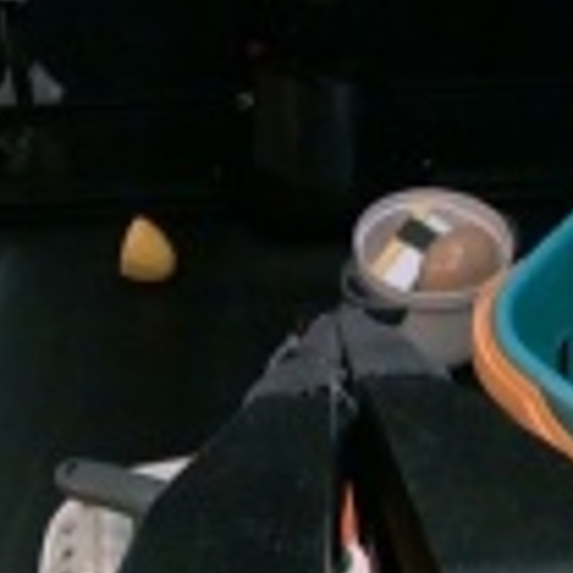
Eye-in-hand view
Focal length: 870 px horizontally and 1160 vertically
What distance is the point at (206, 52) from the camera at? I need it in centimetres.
89.8 cm
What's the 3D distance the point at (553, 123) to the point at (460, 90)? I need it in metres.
0.105 m
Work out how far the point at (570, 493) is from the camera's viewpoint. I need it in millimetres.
87 mm
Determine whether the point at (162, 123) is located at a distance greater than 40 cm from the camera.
yes
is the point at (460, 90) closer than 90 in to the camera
yes
